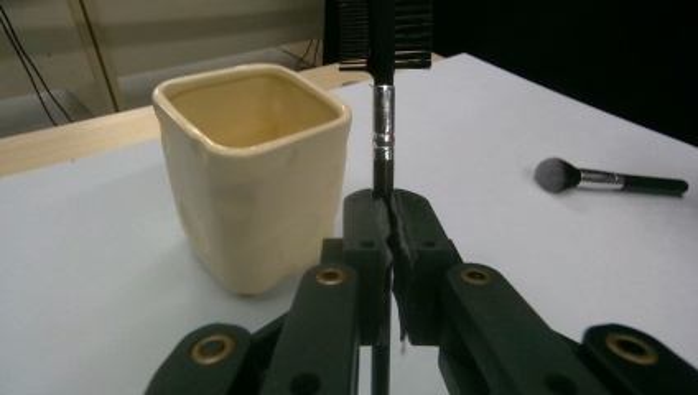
1. Find the real distance, not the image one, between the spot at [246, 51] and the spot at [367, 135]. Report lengths in centimeters. A rough figure will do.
144 cm.
2. What's the depth of the spot at [493, 158] in this frame, in centimeters? A rough figure will do.
38 cm.
3. Camera distance of the spot at [246, 51], in centimeters? A rough figure will do.
160 cm.
4. Using depth, how far is the spot at [270, 338] from the spot at [303, 163], in centimeters? A rough figure will do.
11 cm.
5. Guess how far the spot at [60, 73] is from the lens. Report lengths in centimeters. A rough figure will do.
112 cm.
